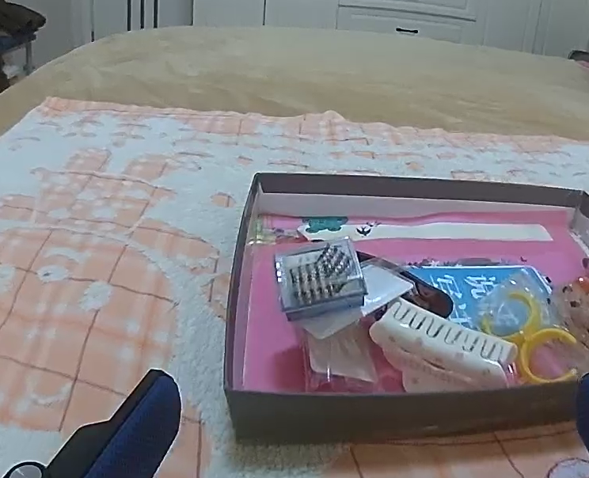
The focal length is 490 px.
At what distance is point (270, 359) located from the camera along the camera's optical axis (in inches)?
10.68

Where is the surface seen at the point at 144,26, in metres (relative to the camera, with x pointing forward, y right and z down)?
(2.967, -1.052, -1.407)

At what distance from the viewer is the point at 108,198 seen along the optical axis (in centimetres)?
42.6

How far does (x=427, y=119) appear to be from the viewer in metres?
0.686

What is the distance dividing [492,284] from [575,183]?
270mm

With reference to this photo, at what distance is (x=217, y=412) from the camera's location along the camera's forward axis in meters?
0.239

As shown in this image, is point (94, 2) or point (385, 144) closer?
point (385, 144)

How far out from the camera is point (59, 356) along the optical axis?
10.23 inches

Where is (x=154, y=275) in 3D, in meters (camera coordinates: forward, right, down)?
(0.330, -0.098, 0.024)

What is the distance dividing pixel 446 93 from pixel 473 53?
709 mm

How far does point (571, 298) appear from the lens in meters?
0.268

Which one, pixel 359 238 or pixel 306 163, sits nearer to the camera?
pixel 359 238

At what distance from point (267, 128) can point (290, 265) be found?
379mm

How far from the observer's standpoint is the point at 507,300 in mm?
275

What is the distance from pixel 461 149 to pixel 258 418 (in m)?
0.441

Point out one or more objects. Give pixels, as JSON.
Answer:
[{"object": "yellow ring", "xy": [535, 343]}]

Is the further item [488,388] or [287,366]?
[287,366]

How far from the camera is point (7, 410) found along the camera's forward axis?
22.0 cm
